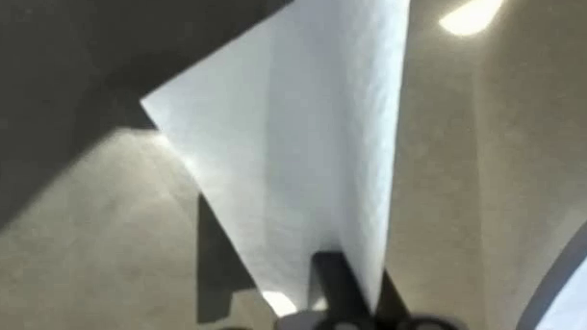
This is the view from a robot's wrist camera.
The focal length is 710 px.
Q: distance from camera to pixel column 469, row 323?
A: ~11.8 inches.
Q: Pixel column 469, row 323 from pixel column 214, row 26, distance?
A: ~6.4 inches.
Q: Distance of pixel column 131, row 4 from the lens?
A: ~9.2 inches.
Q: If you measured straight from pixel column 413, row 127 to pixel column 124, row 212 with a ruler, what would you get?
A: ~4.4 inches.
